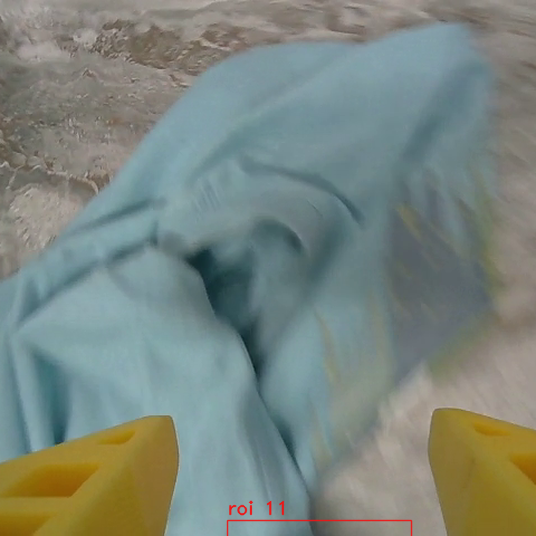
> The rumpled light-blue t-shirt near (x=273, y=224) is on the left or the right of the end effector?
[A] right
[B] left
B
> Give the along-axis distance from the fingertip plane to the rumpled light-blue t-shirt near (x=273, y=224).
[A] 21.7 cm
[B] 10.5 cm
B
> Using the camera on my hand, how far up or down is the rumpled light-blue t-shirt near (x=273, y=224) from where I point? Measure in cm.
up by 1.0 cm
